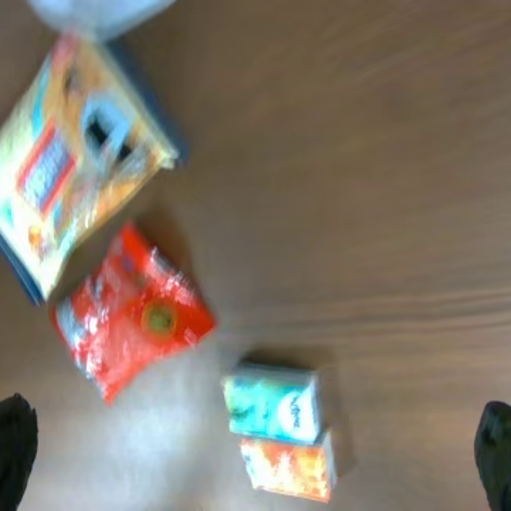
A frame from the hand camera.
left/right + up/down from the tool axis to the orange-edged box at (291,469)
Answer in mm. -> right 29 millimeters; down 245 millimeters
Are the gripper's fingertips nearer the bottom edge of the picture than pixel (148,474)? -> no
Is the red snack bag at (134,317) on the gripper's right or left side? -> left
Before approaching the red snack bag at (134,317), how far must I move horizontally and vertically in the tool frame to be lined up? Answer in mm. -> left 105 millimeters; down 142 millimeters
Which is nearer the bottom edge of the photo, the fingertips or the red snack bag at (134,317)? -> the fingertips
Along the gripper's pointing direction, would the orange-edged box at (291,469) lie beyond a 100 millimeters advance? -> yes
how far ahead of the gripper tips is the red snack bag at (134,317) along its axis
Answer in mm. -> about 265 millimeters
